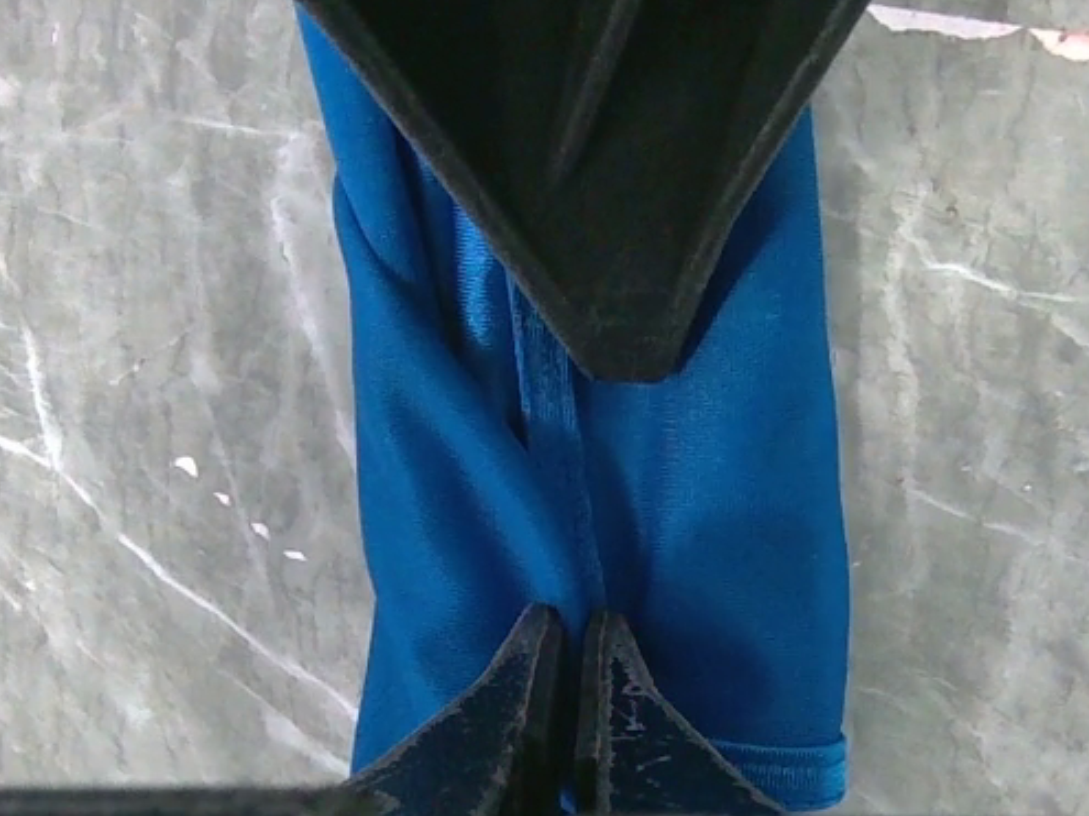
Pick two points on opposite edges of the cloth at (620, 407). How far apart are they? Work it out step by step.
True size ≈ 7.6 cm
Endpoints: (358, 425), (832, 393)
Size in pixels = √((832 - 358)² + (425 - 393)²) = 475 px
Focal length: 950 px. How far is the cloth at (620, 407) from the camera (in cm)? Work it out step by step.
Distance = focal length × true size / size in pixels = 950 × 7.6 / 475 = 15.2 cm
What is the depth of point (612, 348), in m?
0.130
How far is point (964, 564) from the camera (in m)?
0.144
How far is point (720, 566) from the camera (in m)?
0.142
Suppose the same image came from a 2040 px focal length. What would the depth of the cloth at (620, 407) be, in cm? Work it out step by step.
Distance = focal length × true size / size in pixels = 2040 × 7.6 / 475 = 32.6 cm
